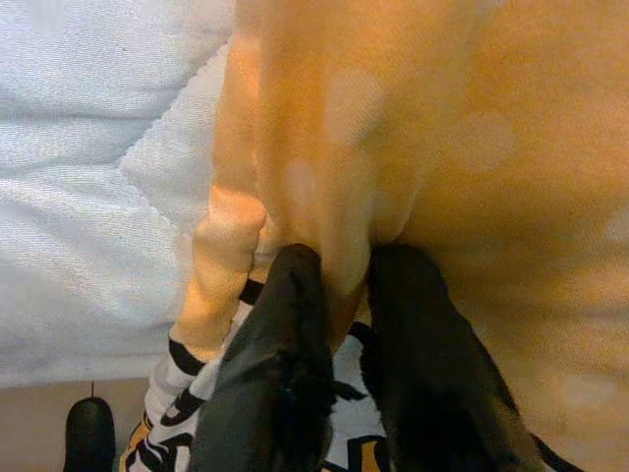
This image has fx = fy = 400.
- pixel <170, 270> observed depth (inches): 4.1
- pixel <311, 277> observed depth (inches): 3.0
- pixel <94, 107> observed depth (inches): 3.5
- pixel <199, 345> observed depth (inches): 4.6
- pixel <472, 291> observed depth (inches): 3.4
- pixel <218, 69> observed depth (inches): 3.3
